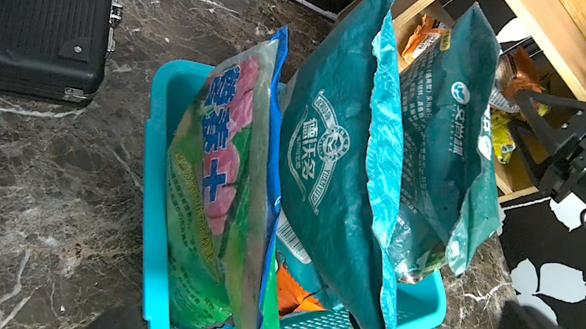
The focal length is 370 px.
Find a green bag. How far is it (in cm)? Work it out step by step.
Location: (451, 215)
Endpoints: (443, 264), (461, 17)
Apparent size = sqrt((461 - 443)^2 + (264 - 17)^2) = 248 px
True size ≈ 19.6 cm
Distance = focal length * true size / apparent size = 370 * 19.6 / 248 = 29.2 cm
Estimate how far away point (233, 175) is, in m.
0.209
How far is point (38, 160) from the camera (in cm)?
32.7
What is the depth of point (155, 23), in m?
0.462
